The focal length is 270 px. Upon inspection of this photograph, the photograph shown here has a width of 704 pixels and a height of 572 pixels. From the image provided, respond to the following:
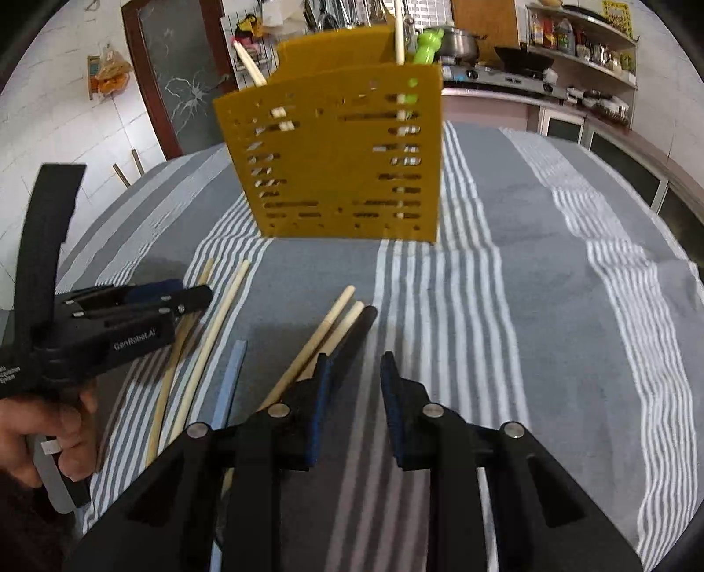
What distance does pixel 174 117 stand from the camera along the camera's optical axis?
1.15m

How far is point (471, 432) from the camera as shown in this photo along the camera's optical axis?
7.1cm

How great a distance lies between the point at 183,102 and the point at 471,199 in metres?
1.75

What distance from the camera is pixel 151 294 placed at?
0.17 meters

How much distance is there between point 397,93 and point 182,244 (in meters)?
0.25

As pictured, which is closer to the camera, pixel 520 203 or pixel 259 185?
pixel 259 185

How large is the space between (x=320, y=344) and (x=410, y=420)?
0.276ft

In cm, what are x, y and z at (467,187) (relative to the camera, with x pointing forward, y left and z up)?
(24.3, -11.6, 10.3)

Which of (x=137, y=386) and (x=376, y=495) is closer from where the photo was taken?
(x=376, y=495)

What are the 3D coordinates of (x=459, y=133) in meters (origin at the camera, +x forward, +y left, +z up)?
(0.348, -0.167, 0.243)

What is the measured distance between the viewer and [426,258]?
0.18 meters

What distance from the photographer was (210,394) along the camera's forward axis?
0.445 ft

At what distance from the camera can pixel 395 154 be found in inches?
6.04

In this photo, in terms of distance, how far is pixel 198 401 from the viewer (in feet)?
0.43

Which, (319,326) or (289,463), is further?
(319,326)

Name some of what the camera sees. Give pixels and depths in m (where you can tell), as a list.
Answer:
- blue stick [229, 378]: 0.141 m
- dark stick [352, 335]: 0.151 m
- green utensil [429, 39]

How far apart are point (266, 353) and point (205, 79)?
1695mm

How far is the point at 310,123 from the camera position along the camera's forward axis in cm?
14.6
